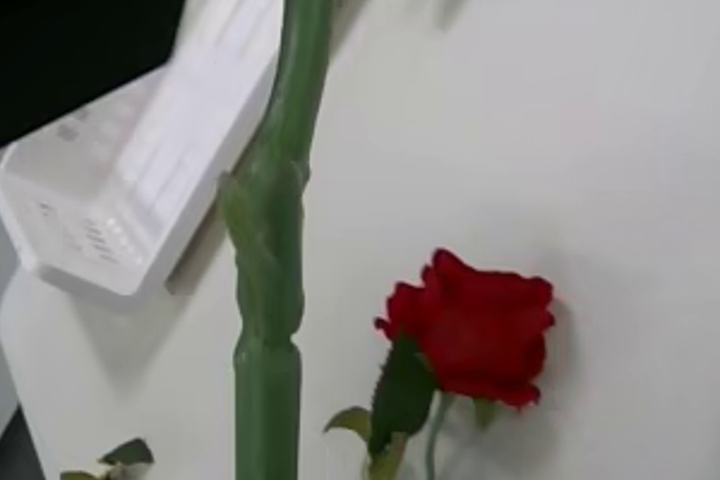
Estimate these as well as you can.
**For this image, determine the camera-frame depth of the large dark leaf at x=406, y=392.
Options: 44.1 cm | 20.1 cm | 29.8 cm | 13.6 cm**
44.1 cm

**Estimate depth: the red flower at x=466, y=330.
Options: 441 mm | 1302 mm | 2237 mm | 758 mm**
441 mm

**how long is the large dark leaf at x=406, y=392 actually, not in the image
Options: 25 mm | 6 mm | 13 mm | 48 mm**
48 mm

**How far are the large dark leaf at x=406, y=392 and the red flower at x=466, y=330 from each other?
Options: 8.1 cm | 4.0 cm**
4.0 cm

